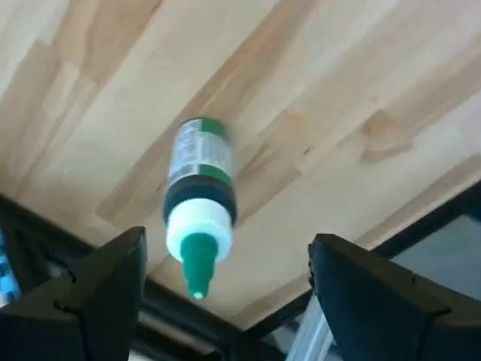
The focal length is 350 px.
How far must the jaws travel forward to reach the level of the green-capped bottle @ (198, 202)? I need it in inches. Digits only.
1.8
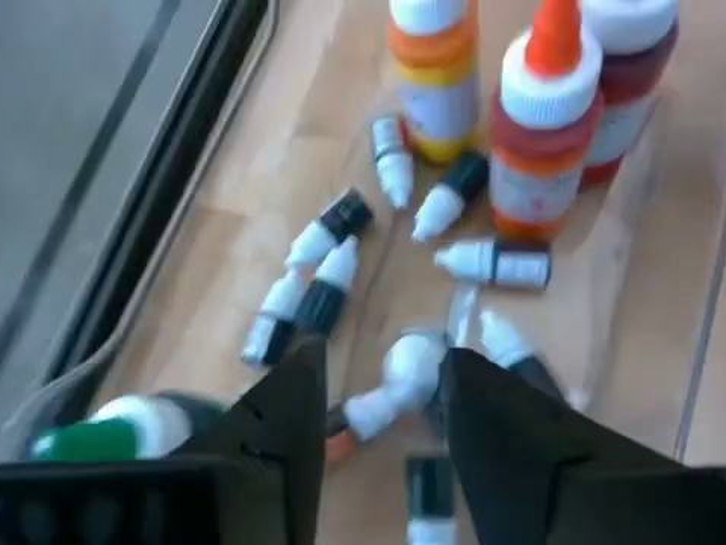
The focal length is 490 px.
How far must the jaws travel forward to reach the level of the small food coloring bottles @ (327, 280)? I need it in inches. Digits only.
5.2
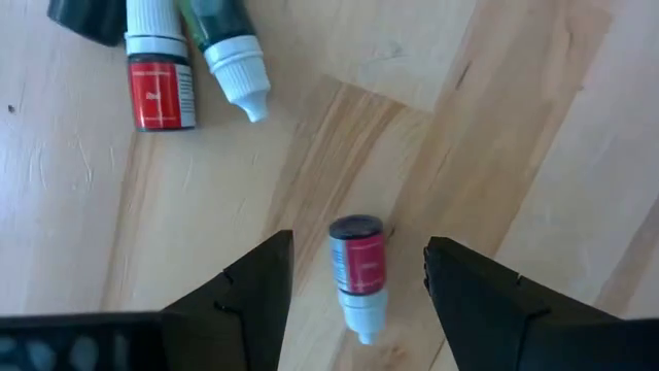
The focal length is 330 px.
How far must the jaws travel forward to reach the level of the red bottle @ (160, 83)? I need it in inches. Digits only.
0.4
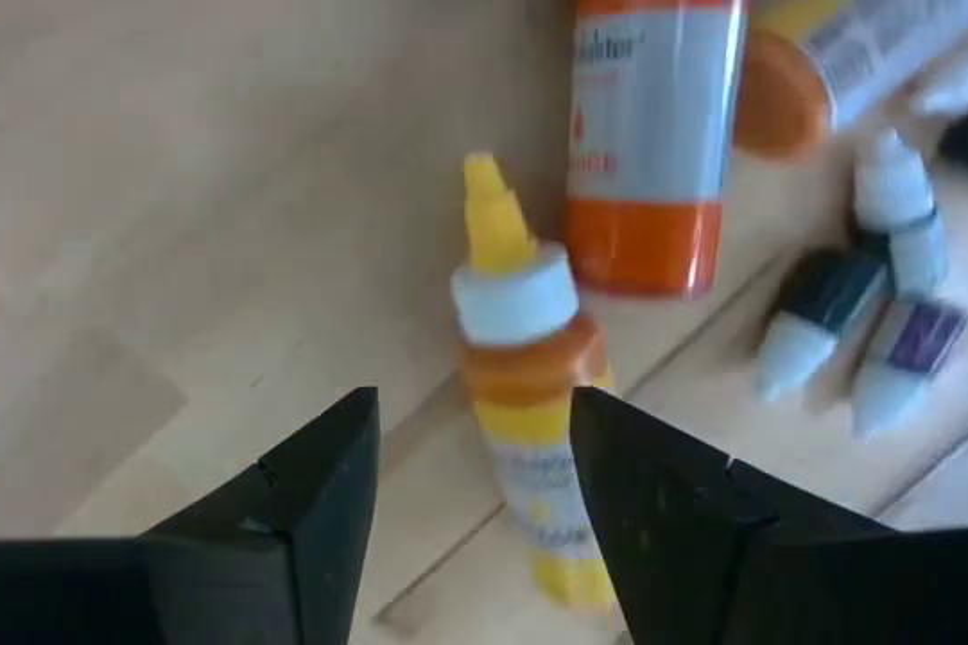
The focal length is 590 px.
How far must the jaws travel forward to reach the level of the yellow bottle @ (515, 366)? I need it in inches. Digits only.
1.0
